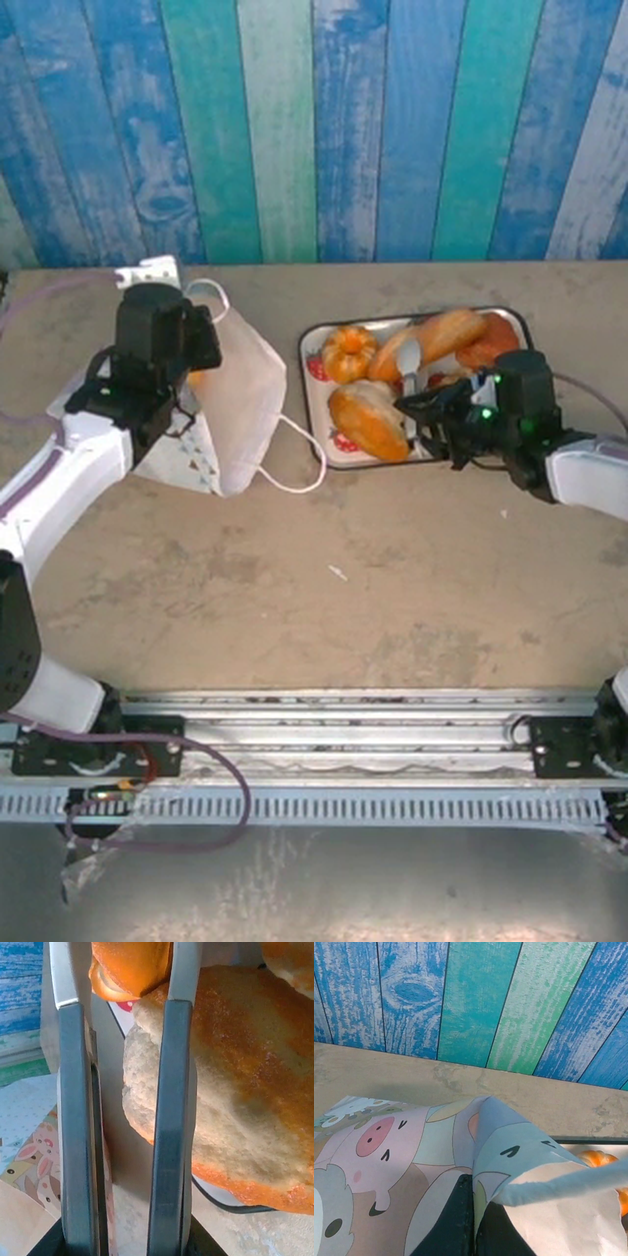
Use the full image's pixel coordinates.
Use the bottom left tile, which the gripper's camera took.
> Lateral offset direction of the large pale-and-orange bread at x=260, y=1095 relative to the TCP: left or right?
right
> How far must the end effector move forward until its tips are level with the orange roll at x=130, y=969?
roughly 7.6 centimeters
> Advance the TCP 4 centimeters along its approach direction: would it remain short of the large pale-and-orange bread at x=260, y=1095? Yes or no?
no
